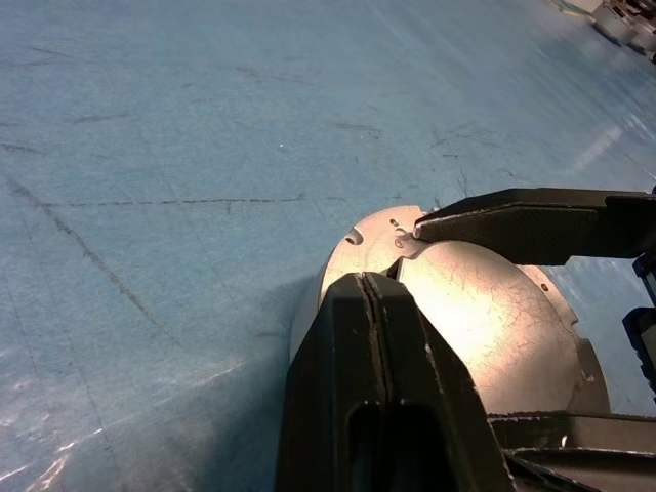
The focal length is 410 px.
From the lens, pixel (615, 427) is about eight centimetres away.
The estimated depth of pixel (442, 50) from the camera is thirty-seven centimetres.
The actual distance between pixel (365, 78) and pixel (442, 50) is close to fourteen centimetres.
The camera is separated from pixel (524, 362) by eleven centimetres.
